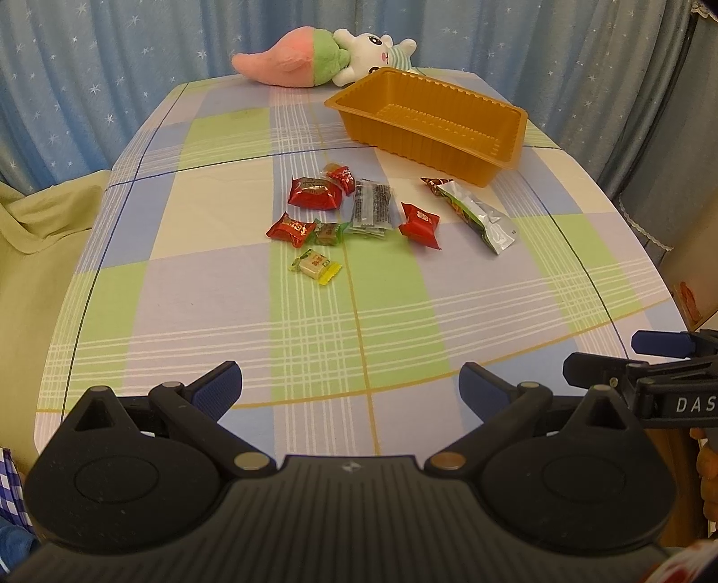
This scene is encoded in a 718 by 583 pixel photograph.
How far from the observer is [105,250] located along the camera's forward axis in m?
0.346

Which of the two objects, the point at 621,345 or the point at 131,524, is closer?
the point at 131,524

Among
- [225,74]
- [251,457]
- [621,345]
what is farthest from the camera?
[225,74]

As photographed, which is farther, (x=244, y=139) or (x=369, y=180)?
(x=244, y=139)

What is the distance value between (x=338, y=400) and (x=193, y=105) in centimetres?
65.4

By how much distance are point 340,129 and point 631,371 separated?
0.509 metres

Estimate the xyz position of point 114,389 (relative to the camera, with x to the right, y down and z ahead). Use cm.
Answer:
(-22.4, 10.0, 24.8)

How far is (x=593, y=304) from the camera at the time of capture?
31.7 centimetres

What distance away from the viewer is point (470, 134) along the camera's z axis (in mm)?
511

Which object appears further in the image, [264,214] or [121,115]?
[121,115]

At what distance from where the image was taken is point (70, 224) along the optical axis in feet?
2.638

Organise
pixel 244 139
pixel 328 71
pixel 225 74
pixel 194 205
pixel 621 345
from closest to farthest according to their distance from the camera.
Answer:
pixel 621 345, pixel 194 205, pixel 244 139, pixel 328 71, pixel 225 74

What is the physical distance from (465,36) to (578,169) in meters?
0.526

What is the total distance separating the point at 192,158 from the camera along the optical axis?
0.454 metres

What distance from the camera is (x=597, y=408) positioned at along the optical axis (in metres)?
0.070

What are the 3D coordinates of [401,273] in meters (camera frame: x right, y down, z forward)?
(0.051, -0.011, 0.336)

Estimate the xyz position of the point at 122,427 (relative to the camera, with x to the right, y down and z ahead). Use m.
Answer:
(-0.055, 0.035, 0.061)

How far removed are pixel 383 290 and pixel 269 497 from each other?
0.918ft

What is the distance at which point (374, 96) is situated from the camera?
512 millimetres

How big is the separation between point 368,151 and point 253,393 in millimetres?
369

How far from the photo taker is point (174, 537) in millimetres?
36

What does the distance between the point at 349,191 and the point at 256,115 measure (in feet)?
0.950

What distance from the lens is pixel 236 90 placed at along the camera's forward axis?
2.021 feet
